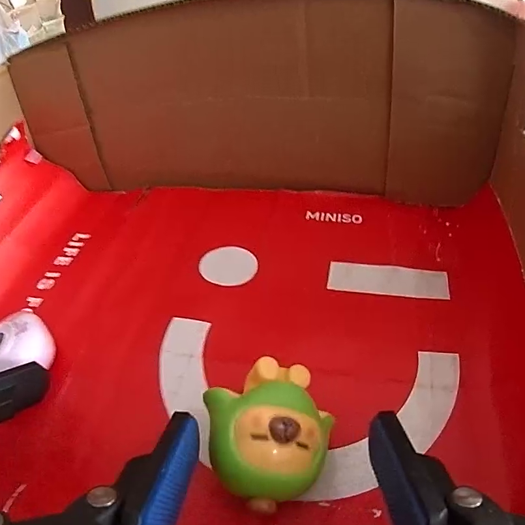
Query: Give the 3D distance separating the green toy at (268,432) and the box at (405,97).
Result: 0.193 m
Query: Not the length, the width: how wide is the green toy at (268,432)?
Result: 0.040 m
Query: Where along the depth axis is the green toy at (268,432), counting from the camera?
Result: 0.124 m
